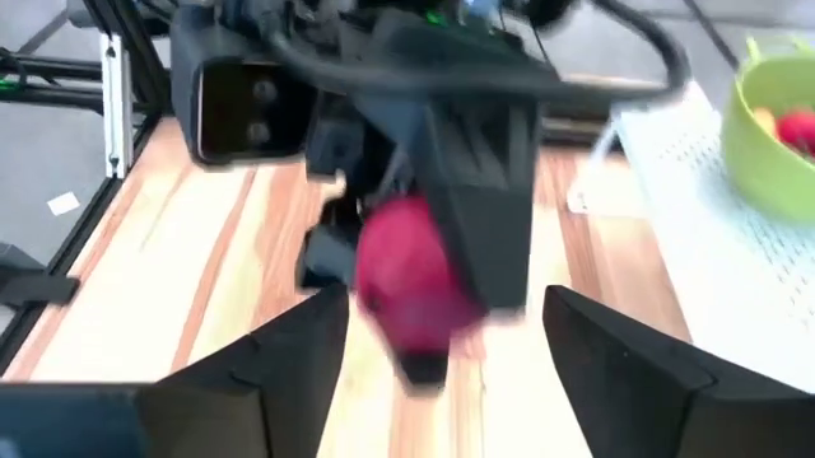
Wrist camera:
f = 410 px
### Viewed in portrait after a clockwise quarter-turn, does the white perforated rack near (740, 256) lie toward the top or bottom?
Bottom.

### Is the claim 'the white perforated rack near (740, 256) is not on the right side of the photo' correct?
No.

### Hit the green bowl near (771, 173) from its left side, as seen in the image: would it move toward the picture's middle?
No.

